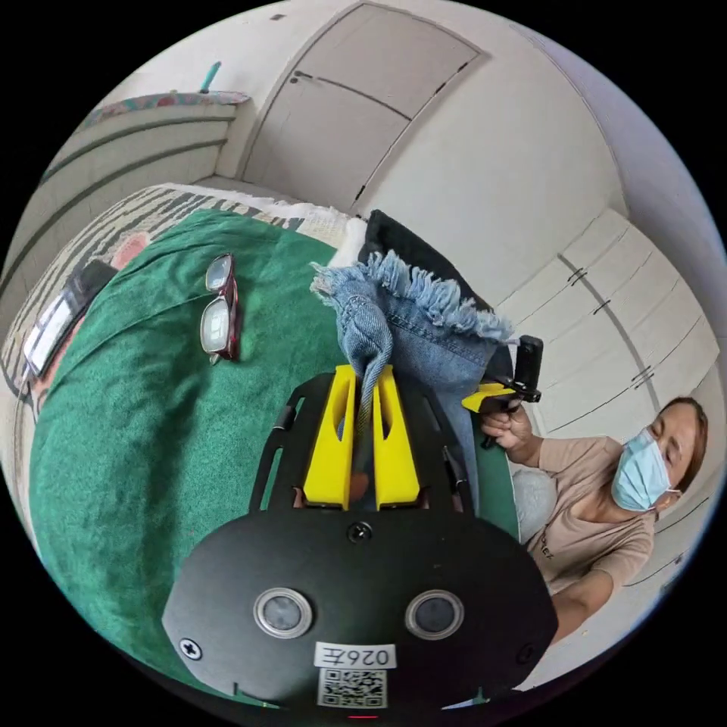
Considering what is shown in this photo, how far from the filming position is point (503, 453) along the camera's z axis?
1.373 feet

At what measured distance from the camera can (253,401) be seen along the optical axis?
8.29 inches

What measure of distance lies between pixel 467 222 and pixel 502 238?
531mm

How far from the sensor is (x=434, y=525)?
48 millimetres

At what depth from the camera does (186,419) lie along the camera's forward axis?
0.542 feet

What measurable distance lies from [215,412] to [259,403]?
0.161ft

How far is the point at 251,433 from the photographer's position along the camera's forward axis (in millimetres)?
193

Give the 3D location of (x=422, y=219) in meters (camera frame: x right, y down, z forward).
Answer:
(0.594, -1.599, 1.876)

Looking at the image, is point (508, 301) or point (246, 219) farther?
point (508, 301)

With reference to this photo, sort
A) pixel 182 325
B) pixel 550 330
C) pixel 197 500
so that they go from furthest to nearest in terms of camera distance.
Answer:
1. pixel 550 330
2. pixel 182 325
3. pixel 197 500

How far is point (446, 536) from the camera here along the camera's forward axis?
45mm

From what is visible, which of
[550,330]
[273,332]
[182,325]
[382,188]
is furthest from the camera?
[550,330]

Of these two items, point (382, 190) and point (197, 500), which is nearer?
point (197, 500)

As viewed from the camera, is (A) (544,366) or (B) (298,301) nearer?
(B) (298,301)

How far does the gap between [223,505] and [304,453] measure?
158 millimetres

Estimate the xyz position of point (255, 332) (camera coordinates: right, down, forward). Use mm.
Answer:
(-145, -50, 253)

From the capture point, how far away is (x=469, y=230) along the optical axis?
194.2cm

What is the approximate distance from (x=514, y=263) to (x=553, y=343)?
1177 millimetres

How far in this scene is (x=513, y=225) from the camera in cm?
177.8

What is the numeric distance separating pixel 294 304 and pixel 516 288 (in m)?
3.498

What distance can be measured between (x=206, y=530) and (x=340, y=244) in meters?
0.509

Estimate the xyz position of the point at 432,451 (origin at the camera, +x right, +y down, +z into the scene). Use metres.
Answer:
(0.025, 0.031, 0.075)

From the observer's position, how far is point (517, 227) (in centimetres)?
178.9
